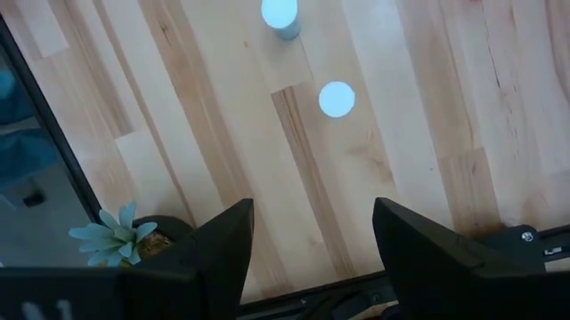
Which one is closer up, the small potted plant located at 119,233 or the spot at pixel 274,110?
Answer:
The small potted plant located at 119,233
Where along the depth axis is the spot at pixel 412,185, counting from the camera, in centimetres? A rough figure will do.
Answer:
29 cm
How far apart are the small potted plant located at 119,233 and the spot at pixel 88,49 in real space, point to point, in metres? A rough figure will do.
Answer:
0.19 m
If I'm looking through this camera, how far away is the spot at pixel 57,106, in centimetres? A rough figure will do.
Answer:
31 cm
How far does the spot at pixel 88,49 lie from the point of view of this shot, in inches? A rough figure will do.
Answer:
11 in
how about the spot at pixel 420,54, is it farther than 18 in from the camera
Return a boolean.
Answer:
False
